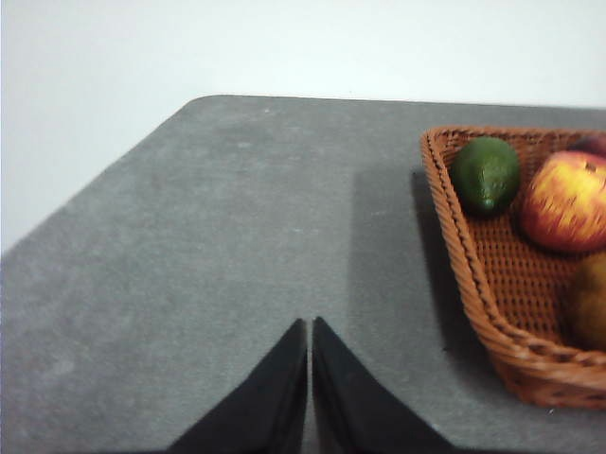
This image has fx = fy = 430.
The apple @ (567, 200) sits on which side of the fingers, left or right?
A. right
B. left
A. right

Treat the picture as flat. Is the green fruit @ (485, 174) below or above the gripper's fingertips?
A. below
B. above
B. above

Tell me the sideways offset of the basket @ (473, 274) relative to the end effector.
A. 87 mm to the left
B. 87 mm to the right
B. 87 mm to the right

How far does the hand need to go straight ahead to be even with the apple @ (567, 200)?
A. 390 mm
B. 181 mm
B. 181 mm

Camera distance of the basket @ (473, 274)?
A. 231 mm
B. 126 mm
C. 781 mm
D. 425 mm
A. 231 mm

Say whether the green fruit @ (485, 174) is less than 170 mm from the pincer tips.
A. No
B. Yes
A. No

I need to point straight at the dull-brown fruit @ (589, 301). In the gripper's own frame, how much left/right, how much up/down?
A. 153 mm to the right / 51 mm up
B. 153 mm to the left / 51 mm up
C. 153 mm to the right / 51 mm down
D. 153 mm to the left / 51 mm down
C. 153 mm to the right / 51 mm down

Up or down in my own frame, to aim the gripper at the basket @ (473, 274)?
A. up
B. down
B. down

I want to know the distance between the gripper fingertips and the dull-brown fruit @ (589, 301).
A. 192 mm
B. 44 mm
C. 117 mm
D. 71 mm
A. 192 mm

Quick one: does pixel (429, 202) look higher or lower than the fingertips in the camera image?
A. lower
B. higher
B. higher

